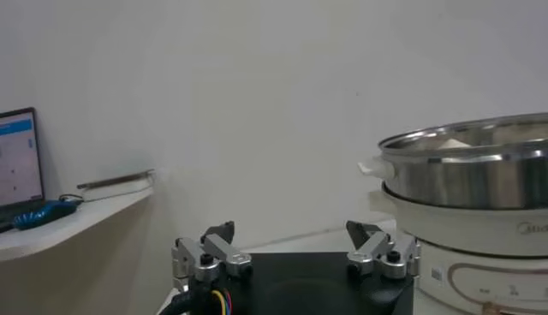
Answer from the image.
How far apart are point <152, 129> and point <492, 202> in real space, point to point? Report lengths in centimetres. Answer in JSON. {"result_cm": 66.3}
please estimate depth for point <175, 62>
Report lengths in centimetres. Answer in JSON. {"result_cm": 65.9}
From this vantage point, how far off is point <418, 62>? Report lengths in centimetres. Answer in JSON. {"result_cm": 66.9}
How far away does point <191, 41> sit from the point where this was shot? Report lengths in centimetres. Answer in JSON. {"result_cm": 65.4}
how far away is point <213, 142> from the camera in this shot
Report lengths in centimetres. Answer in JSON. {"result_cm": 68.4}
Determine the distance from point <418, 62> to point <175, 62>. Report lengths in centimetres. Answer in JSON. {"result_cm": 57.9}
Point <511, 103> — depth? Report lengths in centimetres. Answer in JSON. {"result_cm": 68.7}
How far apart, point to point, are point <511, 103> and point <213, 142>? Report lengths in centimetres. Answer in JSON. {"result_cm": 74.0}
